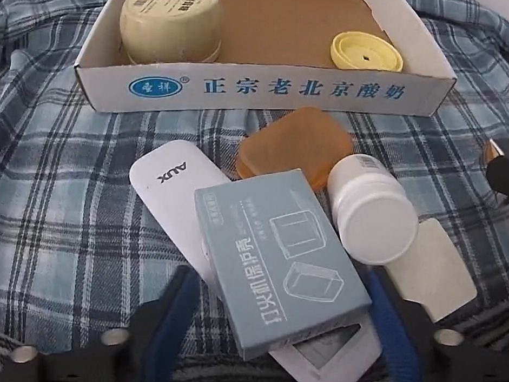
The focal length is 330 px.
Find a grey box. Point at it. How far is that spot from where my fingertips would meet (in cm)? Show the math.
Where the fingertips would meet: at (280, 271), depth ≈ 13.1 cm
Grey box: at (289, 282), depth ≈ 10.5 cm
Forward = object depth − fingertip depth = 10.5 − 13.1 = -2.6 cm
Right of the fingertips ≈ 0.3 cm
Down from the fingertips ≈ -0.3 cm
Straight-line distance = √(forward² + right² + down²) = √((-2.6)² + 0.3² + (-0.3)²) = 2.6 cm
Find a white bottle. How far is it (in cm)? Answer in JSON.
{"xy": [373, 211], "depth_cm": 11.6}
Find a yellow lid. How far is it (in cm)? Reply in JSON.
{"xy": [352, 50], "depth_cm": 24.7}
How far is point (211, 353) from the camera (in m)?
0.123
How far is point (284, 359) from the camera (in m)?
0.110
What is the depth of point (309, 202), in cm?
12.8
